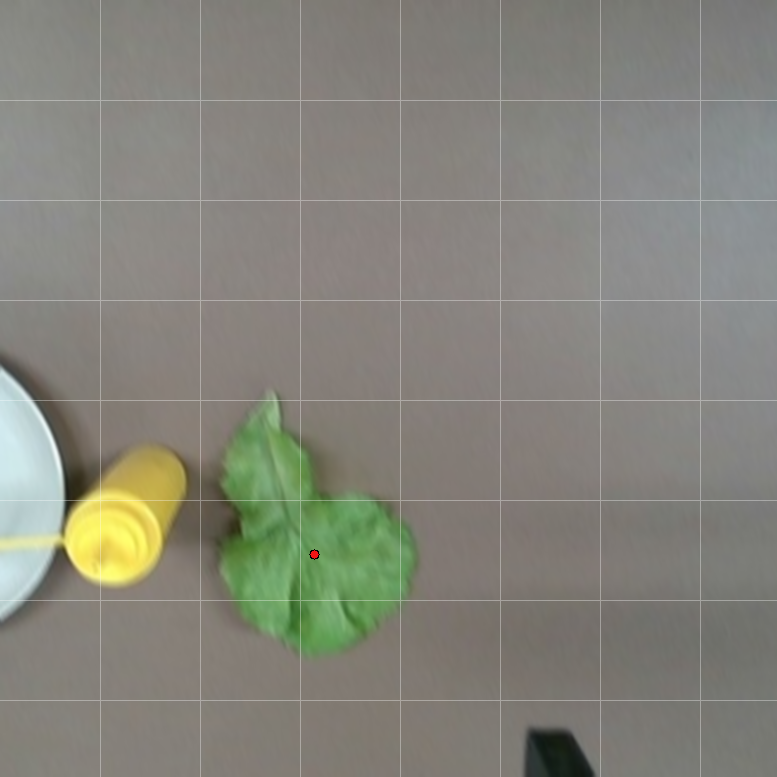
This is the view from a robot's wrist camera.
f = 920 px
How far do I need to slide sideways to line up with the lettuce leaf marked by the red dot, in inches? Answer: Roughly 0.3 inches to the right.
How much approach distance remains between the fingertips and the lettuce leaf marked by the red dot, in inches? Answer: Approximately 16.5 inches.
